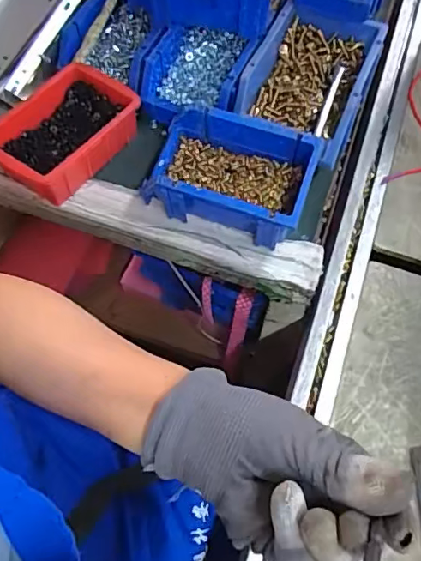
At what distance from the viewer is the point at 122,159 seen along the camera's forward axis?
23.56 inches

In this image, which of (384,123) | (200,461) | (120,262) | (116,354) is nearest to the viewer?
(200,461)

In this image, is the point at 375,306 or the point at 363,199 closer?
the point at 375,306

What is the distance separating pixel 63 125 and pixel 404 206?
39.6 centimetres

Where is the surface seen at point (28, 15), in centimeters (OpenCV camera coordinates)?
(-22.1, -32.4, 59.5)

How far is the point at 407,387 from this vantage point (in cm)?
48.8

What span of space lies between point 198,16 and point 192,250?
0.254 meters

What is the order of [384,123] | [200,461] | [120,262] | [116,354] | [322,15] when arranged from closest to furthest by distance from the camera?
[200,461] → [116,354] → [322,15] → [384,123] → [120,262]

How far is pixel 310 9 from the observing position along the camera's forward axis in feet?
1.794

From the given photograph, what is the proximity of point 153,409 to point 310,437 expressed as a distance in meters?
0.093

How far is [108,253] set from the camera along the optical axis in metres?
0.919

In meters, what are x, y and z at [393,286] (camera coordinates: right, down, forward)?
(0.193, 0.005, 0.525)

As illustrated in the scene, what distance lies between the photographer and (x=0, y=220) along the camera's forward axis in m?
0.949

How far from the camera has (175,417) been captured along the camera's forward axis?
0.292 m

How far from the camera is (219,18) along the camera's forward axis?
0.520 m

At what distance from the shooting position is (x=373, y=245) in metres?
0.548

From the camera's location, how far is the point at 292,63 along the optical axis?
561 millimetres

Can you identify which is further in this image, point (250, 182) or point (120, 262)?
point (120, 262)

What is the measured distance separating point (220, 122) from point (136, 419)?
0.311m

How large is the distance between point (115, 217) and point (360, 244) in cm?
26.8

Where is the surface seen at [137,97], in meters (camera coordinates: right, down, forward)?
(-0.078, -0.198, 0.530)

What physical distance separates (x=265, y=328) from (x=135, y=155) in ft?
0.852

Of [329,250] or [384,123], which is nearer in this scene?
[329,250]
